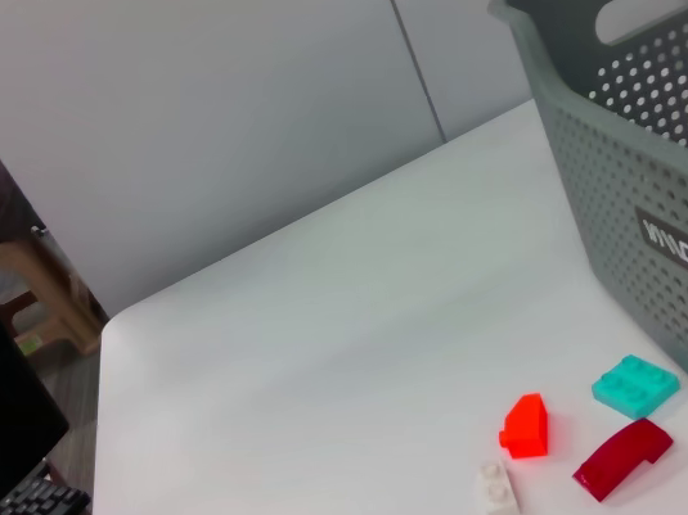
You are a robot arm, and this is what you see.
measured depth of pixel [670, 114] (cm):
50
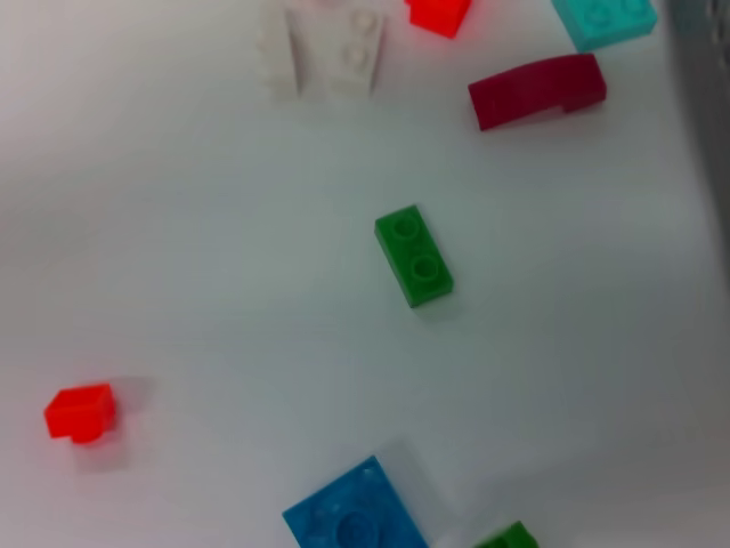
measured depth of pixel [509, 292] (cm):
24
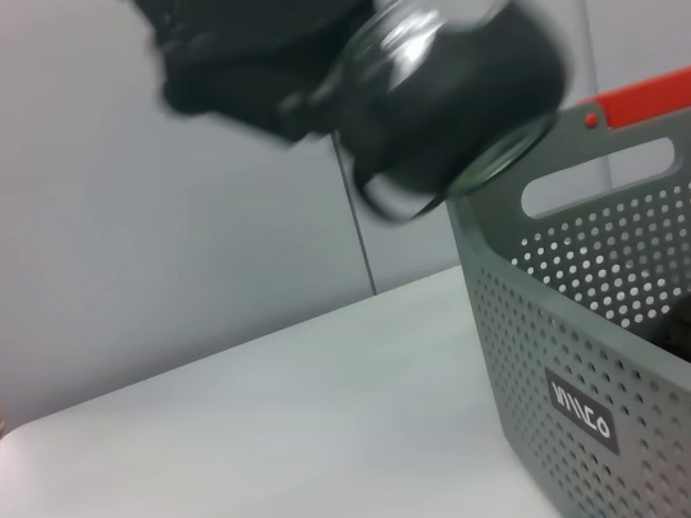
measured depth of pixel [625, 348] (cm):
28
